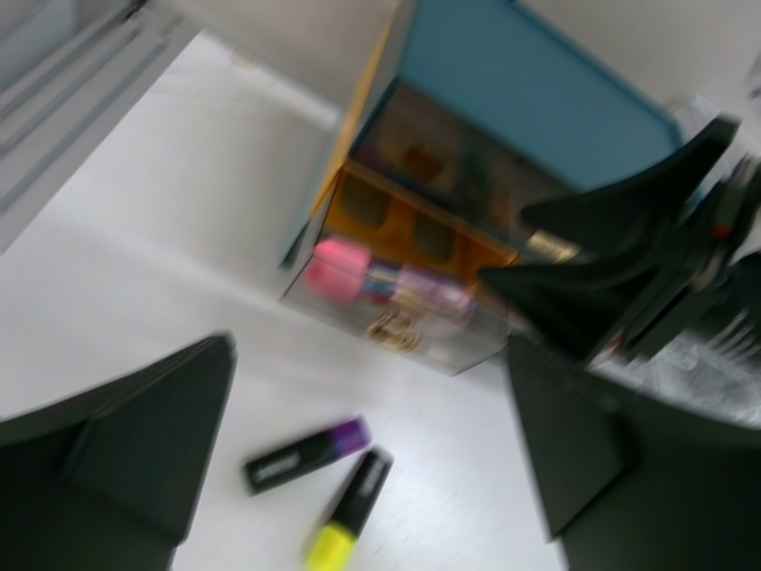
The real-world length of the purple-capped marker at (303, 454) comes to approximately 10.4cm.
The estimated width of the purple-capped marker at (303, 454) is 2.7cm.
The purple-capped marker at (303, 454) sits 36.5cm from the camera.
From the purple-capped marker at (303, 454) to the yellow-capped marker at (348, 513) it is 5.6cm.
